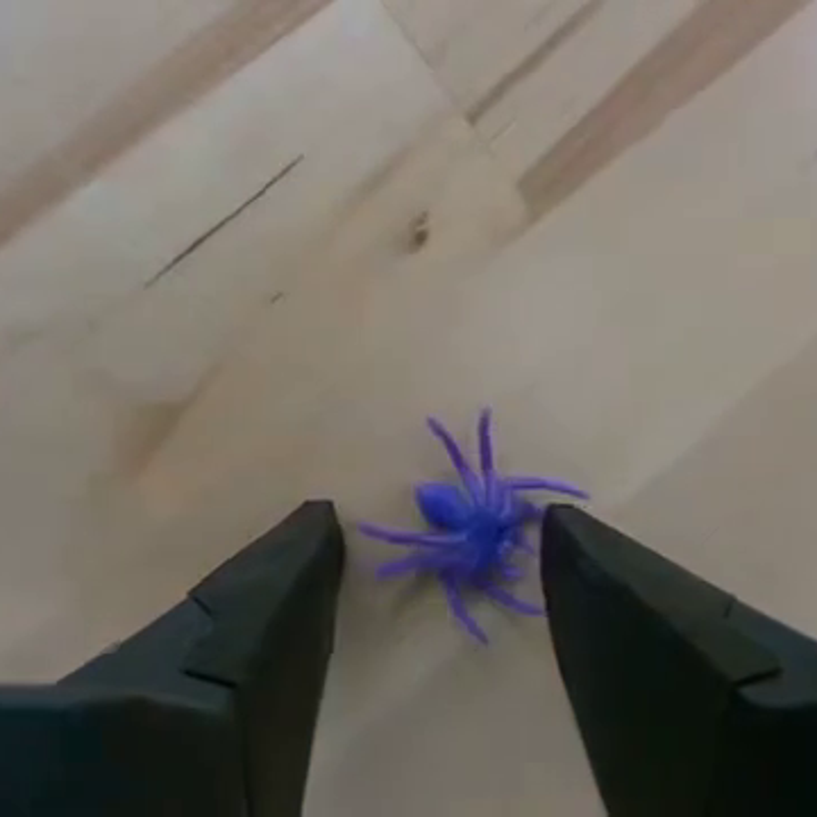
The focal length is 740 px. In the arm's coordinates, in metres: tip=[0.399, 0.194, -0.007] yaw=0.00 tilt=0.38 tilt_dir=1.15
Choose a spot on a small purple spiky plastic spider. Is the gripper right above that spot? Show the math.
Small purple spiky plastic spider: pixel (466, 523)
Spot straight below the gripper: (447, 542)
Error right in the image ≈ 0.003 m
Error up in the image ≈ 0.003 m
Image right, in the arm's axes = (cos(yaw), sin(yaw)) = (cos(0.00), sin(0.00)) = (1.000, 0.000)
Image up, in the arm's axes = (-sin(yaw), cos(yaw)) = (0.000, 1.000)
Move = error right × image right + error up × image up = 0.003 × (1.000, 0.000) + 0.003 × (0.000, 1.000) = (0.003, 0.003) m
New position = tip + move = (0.399, 0.194) + (0.003, 0.003) = (0.402, 0.197) m
Length of the move = √(0.003² + 0.003²) = 0.004 m
Lined up (within 0.02 m)? 0.004 < 0.02, so yes
